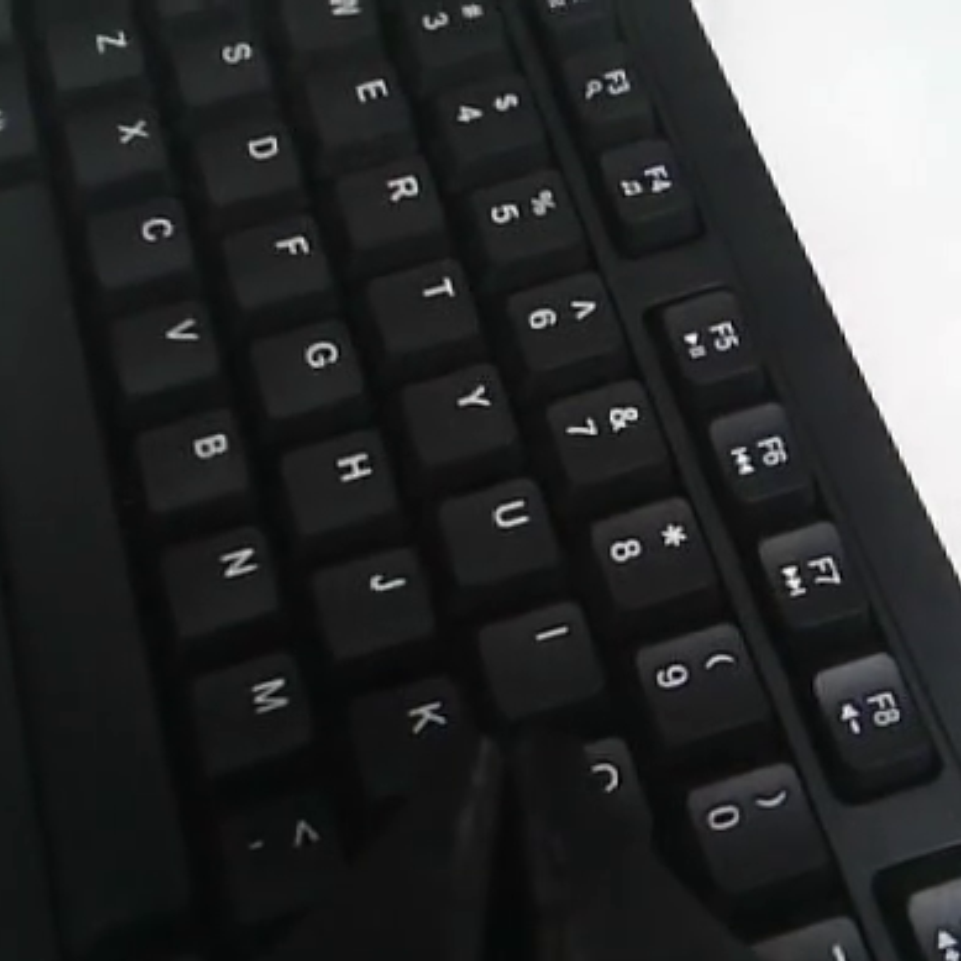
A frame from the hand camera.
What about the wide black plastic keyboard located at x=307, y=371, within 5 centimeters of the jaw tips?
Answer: No.
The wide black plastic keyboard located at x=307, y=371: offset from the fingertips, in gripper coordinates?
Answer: Left by 2.7 centimeters, up by 3.5 centimeters and forward by 7.5 centimeters.
